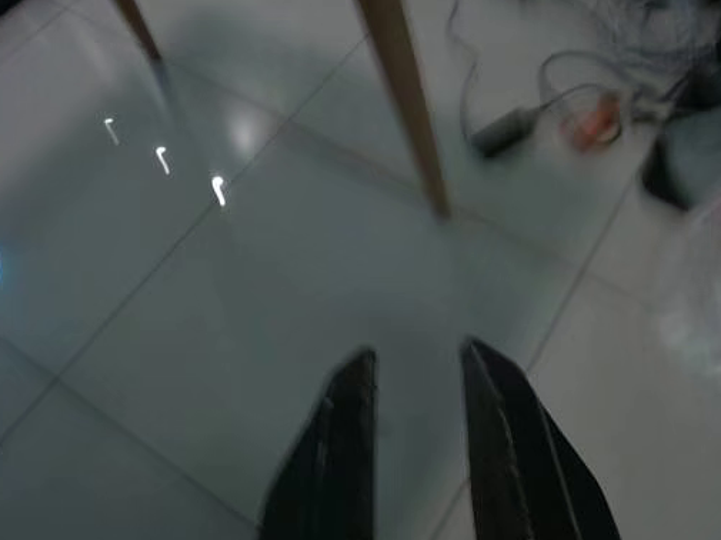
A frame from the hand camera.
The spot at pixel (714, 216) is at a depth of 33.3 in.
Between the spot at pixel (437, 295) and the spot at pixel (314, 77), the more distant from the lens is the spot at pixel (314, 77).
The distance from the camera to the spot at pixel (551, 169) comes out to 37.6 in.
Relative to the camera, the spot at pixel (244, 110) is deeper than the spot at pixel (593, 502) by 37.1 in.
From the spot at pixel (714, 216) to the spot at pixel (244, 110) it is 30.1 in.
